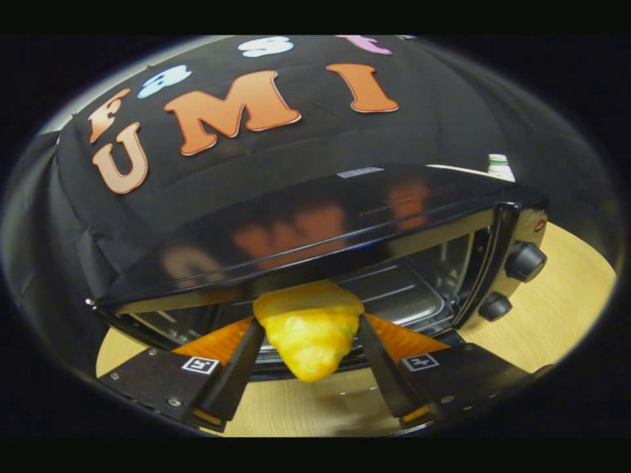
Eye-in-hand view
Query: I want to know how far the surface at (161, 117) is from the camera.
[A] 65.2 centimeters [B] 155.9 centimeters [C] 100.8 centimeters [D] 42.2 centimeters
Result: [D] 42.2 centimeters
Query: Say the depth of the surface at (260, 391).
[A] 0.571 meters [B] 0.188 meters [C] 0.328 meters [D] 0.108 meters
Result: [B] 0.188 meters
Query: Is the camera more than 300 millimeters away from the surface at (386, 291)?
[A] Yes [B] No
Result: [B] No
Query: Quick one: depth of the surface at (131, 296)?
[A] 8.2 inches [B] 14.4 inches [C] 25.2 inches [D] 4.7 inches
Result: [D] 4.7 inches
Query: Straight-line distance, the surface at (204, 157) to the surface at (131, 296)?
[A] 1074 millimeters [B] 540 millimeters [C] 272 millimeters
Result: [B] 540 millimeters
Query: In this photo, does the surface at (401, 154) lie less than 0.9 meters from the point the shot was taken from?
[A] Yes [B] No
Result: [A] Yes
